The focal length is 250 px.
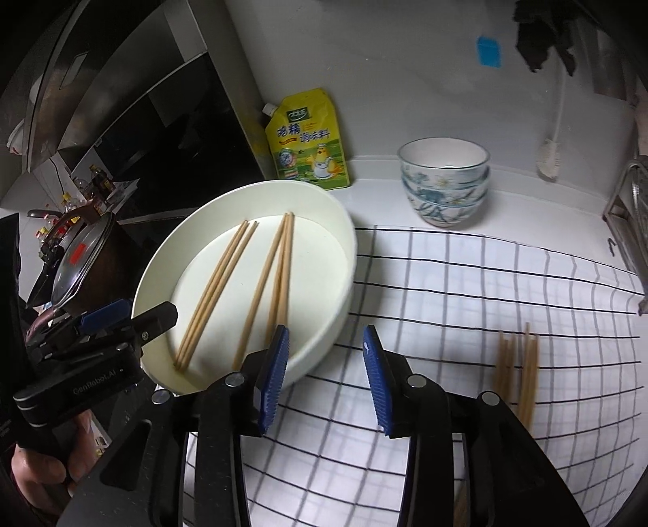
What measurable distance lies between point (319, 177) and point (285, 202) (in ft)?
0.326

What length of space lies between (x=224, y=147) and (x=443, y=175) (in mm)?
328

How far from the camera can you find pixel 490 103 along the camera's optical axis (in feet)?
0.763

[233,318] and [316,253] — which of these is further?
[316,253]

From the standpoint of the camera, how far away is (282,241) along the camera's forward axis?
0.325m

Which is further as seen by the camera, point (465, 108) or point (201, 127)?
point (201, 127)

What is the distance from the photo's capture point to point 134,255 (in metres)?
0.325

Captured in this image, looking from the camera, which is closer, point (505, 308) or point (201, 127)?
point (505, 308)

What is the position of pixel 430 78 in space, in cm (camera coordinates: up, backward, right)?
(27.7, -24.2, 14.7)

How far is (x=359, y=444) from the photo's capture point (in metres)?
0.191

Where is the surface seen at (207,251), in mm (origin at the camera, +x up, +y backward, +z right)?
(40, -360, -185)

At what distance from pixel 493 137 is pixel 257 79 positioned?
388 millimetres

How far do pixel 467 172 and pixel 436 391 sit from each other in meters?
0.241

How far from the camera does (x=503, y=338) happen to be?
210 mm

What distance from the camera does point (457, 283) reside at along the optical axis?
0.853 ft

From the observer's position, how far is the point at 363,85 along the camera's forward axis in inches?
11.20

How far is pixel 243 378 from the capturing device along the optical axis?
75 mm

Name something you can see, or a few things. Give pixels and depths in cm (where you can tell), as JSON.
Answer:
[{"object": "round white dish", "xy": [344, 260]}, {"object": "yellow seasoning pouch", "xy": [310, 142], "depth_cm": 36.9}]
